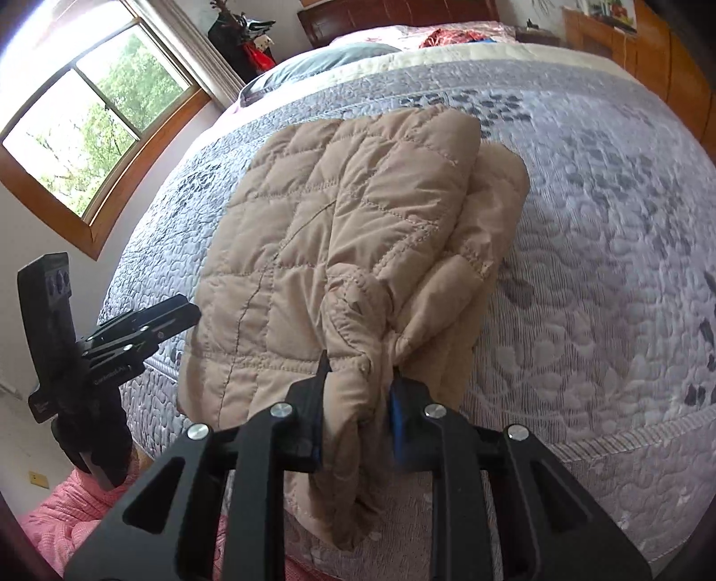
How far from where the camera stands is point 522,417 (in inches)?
5.97

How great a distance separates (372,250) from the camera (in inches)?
5.22

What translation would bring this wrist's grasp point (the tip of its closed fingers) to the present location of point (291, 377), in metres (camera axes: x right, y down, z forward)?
(-0.037, 0.007, 0.007)

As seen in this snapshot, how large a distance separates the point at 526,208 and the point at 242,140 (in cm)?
63.1

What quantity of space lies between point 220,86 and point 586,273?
230.8 cm

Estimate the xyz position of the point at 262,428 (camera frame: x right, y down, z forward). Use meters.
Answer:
(-0.027, 0.038, 0.067)

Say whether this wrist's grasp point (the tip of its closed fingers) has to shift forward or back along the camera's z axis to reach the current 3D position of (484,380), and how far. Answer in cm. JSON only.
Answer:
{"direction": "forward", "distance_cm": 4.5}

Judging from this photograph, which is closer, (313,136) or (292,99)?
(313,136)

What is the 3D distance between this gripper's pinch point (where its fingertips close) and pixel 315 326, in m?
0.03

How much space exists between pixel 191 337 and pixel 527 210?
1.031ft

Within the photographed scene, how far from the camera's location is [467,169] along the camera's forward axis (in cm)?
14.1

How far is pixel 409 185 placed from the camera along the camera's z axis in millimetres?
138

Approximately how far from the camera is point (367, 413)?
0.299 feet

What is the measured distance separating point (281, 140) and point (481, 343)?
0.26 m

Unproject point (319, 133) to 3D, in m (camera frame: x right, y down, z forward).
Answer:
(-0.036, -0.142, 0.212)

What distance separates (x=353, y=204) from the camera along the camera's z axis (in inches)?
5.93

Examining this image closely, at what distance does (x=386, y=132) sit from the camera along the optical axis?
0.17 meters

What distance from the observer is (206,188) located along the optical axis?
0.50m

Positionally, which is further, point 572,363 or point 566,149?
point 566,149

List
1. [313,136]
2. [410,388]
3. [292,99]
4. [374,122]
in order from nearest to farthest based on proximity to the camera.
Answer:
[410,388] → [374,122] → [313,136] → [292,99]

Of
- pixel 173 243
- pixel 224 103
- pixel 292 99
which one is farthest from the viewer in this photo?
pixel 224 103

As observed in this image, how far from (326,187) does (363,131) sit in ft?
0.19

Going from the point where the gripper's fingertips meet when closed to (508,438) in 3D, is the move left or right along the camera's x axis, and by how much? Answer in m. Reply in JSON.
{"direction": "right", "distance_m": 0.042}

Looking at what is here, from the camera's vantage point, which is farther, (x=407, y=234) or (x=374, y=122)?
(x=374, y=122)

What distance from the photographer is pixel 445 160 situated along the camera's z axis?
0.451 ft

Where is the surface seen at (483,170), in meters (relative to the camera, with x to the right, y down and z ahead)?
(0.079, -0.079, 0.149)

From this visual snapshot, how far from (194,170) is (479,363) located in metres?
0.79
